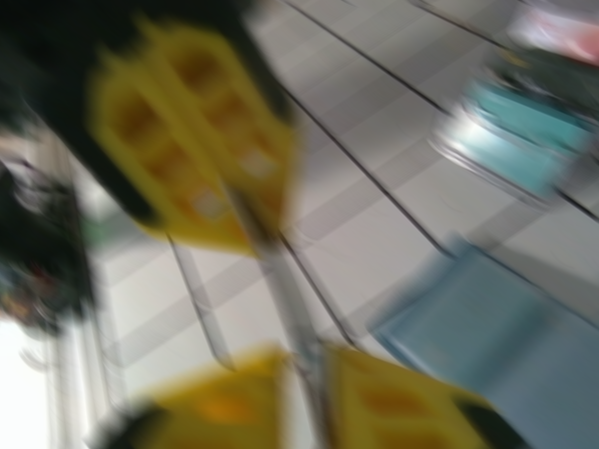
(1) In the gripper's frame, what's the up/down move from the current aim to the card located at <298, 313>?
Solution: 1.0 centimeters up
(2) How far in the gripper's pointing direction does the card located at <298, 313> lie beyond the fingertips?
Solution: about 0.7 centimeters
